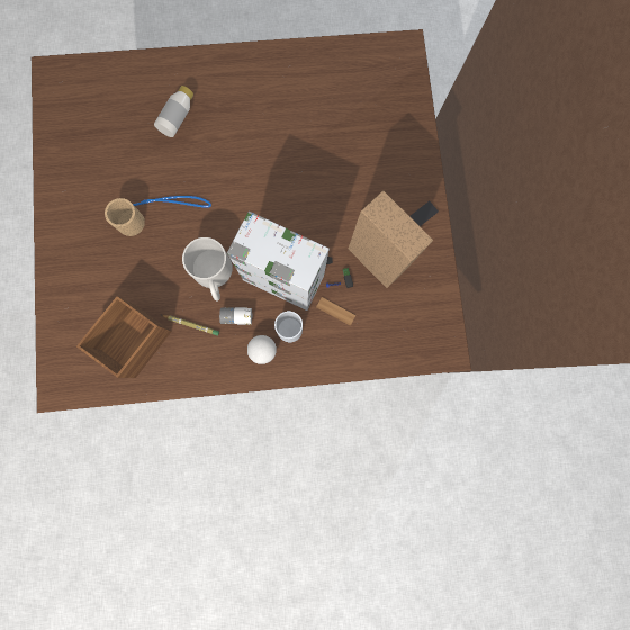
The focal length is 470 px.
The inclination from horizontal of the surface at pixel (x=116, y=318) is 89°.
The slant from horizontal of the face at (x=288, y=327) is 1°.
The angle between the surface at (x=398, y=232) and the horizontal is 0°.
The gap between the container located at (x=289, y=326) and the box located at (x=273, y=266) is 25 mm.
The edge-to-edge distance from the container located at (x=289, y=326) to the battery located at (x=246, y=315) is 52 mm.
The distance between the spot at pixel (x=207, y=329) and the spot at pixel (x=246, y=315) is 88 mm.
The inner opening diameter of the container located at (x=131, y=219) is 49 mm.
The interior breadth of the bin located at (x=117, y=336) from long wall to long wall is 87 mm.
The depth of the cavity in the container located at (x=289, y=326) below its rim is 82 mm.
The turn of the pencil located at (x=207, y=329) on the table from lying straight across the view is 18°.
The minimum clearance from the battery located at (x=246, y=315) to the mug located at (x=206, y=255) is 17 mm.
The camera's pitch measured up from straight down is 8°.
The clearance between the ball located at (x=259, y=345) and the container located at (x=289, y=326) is 15 mm.
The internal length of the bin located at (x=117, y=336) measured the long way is 107 mm.
